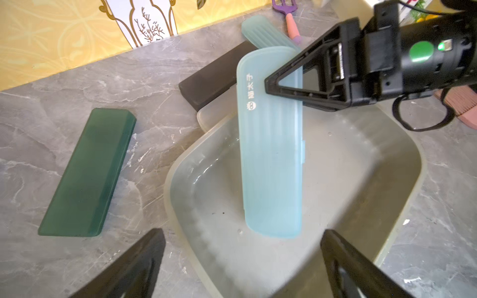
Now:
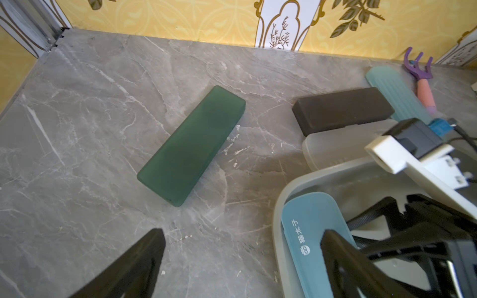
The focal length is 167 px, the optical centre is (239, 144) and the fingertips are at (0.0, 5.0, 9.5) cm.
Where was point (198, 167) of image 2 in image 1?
[100, 191]
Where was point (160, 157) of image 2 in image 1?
[57, 203]
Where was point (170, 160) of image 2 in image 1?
[69, 201]
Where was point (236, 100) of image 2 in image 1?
[119, 113]
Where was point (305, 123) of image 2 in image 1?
[192, 103]
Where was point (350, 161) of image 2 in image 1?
[223, 119]
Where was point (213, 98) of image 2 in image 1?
[94, 122]
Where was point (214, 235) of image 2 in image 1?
[139, 238]
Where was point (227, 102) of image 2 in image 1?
[111, 119]
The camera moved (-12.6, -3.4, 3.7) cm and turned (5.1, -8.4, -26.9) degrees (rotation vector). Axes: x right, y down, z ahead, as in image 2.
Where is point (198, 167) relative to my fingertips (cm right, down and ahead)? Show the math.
Match in image 1: (100, 191)
Lens distortion: small
Corrected for the turn = (100, 191) rotated by (-5.1, 8.4, 26.9) degrees = (127, 144)
Shift in x = 127 - 198 = -71 px
Pixels from centre = 127 - 239 = -112 px
Depth = (focal length * move right - pixels from centre * move ahead) / shift = (167 * (-12.6) - (-112) * 3.7) / (-71) = (-2104.2 - (-414.4)) / (-71) = -1689.8 / (-71) = 23.8 cm
Right of the camera ~ -5.8 cm
Down from the camera ~ 3.0 cm
Offset = (right, down, depth) - fingertips = (-5.8, 3.0, 23.8) - (0.0, 5.0, 9.5) = (-5.8, -2.0, 14.3) cm
Between the fingers? no
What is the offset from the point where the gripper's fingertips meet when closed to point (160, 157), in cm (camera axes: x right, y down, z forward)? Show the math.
Match in image 1: (57, 203)
Lens distortion: small
Corrected for the turn = (57, 203) rotated by (-5.1, 8.4, 26.9) degrees = (93, 137)
Shift in x = 93 - 160 = -67 px
Pixels from centre = 93 - 239 = -146 px
Depth = (focal length * move right - pixels from centre * move ahead) / shift = (167 * (-12.6) - (-146) * 3.7) / (-67) = (-2104.2 - (-540.2)) / (-67) = -1564 / (-67) = 23.3 cm
Right of the camera = (x - centre x) * depth / focal length = (160 - 239) * 23.3 / 167 = -11.0 cm
Down from the camera = (y - centre y) * depth / focal length = (157 - 144) * 23.3 / 167 = 1.8 cm
Offset = (right, down, depth) - fingertips = (-11.0, 1.8, 23.3) - (0.0, 5.0, 9.5) = (-11.0, -3.2, 13.8) cm
Between the fingers? no
